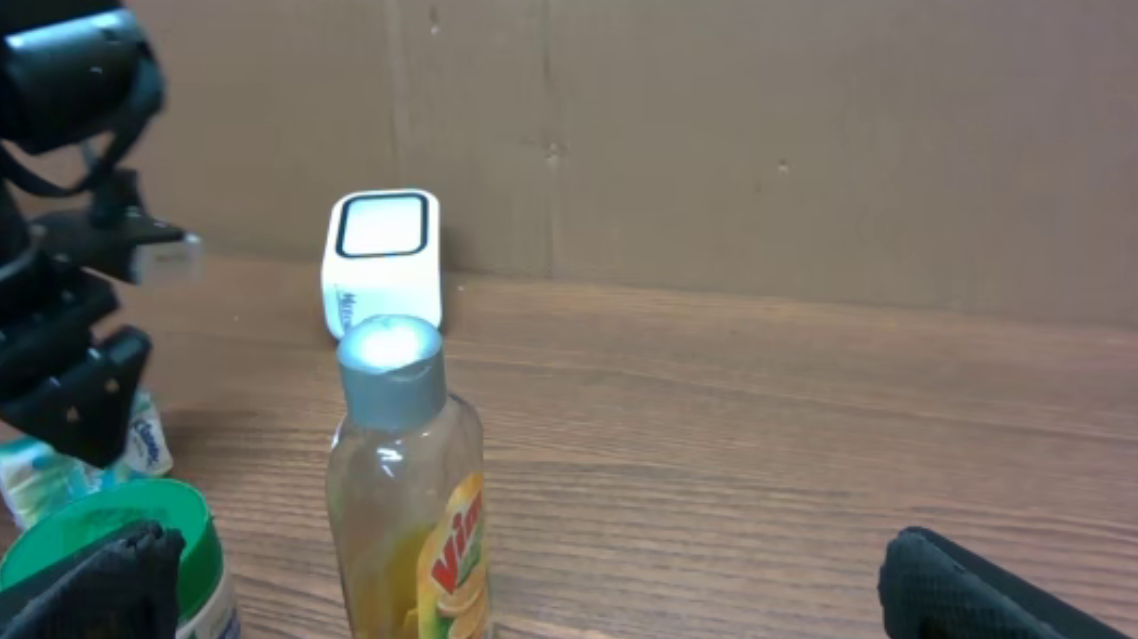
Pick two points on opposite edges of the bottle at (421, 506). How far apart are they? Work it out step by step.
Physical size ≈ 4.7 cm
Edge pixels: (330, 514), (481, 501)
Size in the image = √((481 - 330)² + (514 - 501)²) = 152 px
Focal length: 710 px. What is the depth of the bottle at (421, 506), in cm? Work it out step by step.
Depth = focal length × physical size / size in the image = 710 × 4.7 / 152 = 22.0 cm
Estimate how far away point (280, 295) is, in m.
0.640
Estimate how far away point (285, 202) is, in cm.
71.4
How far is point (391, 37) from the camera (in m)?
0.611
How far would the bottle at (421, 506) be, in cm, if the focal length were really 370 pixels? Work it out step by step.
Depth = focal length × physical size / size in the image = 370 × 4.7 / 152 = 11.4 cm
